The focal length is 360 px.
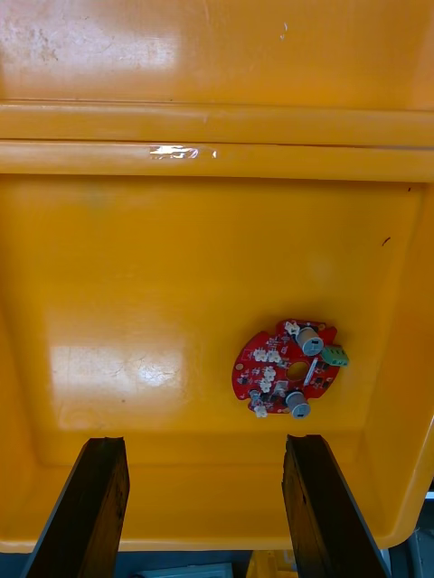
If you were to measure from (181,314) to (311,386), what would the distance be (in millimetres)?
126

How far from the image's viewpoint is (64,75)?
21.0 cm

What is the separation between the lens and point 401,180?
0.174m

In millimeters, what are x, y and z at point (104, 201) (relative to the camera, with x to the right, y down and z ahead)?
(-70, -53, 238)

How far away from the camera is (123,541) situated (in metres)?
0.278

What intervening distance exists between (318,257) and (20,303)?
0.225 meters

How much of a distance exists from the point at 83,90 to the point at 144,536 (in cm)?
32.9

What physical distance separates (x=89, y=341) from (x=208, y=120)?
19.4 centimetres

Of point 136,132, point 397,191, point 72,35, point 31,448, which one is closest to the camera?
point 136,132

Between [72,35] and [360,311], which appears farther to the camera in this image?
[360,311]

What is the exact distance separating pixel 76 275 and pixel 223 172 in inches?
5.67

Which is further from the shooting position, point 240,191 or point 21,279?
point 21,279

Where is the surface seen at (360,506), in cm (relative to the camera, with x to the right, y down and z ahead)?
(13.3, 19.8, 30.7)

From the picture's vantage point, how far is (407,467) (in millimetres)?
262

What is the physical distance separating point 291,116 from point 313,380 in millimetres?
211

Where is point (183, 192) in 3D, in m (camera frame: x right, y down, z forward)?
(-0.016, -0.058, 0.237)

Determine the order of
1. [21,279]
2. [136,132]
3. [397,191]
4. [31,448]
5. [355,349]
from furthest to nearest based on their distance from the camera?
[31,448], [355,349], [21,279], [397,191], [136,132]

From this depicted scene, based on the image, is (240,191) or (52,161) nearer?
(52,161)

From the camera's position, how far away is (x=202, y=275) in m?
0.260

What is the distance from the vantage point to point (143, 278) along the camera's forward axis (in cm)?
26.0

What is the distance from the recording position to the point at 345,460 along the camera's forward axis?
336mm

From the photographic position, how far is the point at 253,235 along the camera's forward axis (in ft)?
0.816

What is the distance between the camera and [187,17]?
0.656ft
